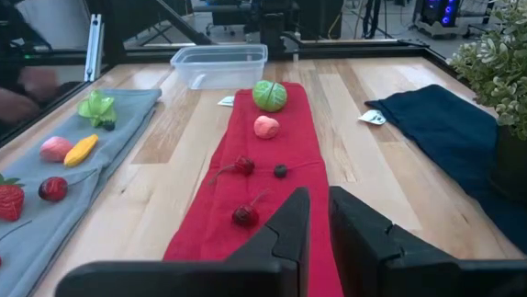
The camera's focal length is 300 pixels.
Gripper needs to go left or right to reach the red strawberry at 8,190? Easy: left.
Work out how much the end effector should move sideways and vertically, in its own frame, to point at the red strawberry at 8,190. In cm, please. You'd move 27.5 cm left and 8.1 cm down.
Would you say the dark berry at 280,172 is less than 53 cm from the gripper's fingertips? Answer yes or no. yes
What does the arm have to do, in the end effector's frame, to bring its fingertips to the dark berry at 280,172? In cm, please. The gripper should go 2.1 cm left, 8.4 cm down and 19.5 cm forward.
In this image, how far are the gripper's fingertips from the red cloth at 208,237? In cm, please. Something like 17.1 cm.
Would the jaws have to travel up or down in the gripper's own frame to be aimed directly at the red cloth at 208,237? In the gripper's frame, pointing straight at the red cloth at 208,237 requires the gripper to move down.
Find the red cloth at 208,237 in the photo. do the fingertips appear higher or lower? The fingertips are higher in the photo.
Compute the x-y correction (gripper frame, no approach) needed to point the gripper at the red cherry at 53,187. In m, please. Move 0.242 m left and 0.083 m down.
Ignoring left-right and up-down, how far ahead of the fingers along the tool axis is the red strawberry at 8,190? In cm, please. Close to 14.8 cm.
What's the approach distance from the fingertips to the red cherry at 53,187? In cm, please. Looks like 16.0 cm.
